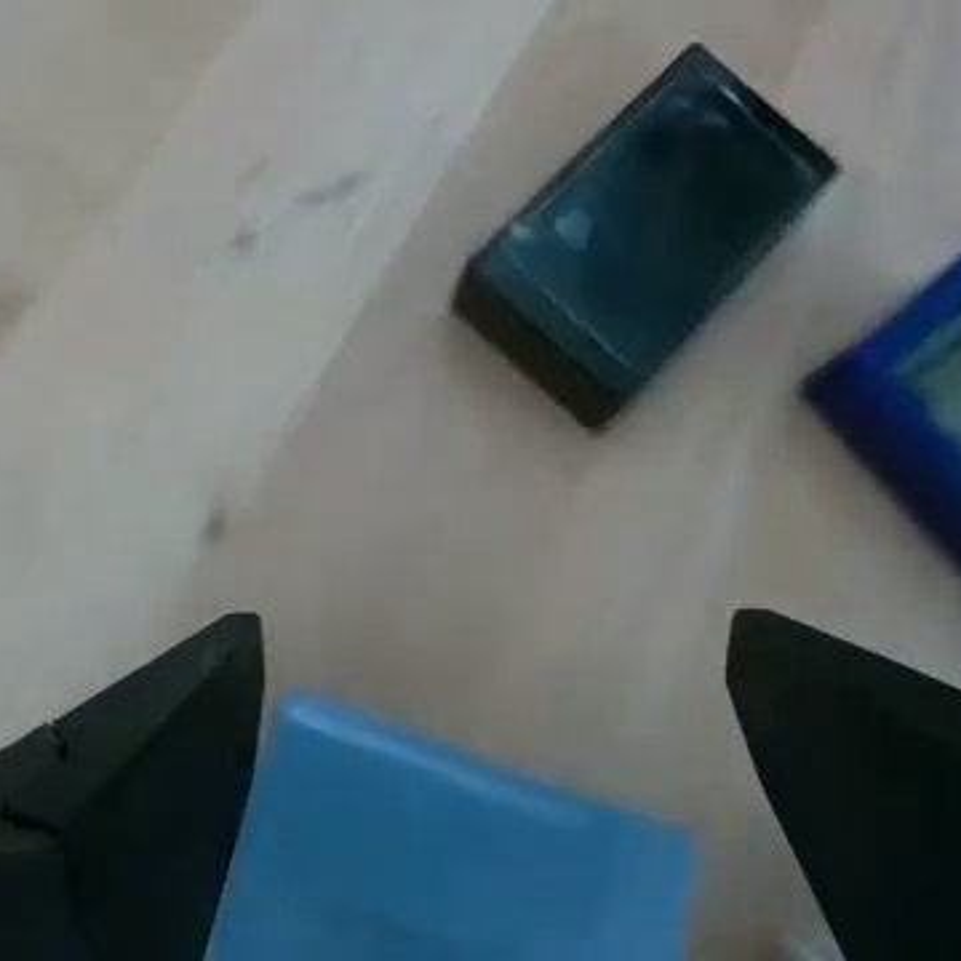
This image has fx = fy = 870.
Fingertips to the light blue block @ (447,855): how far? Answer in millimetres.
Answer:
26 mm
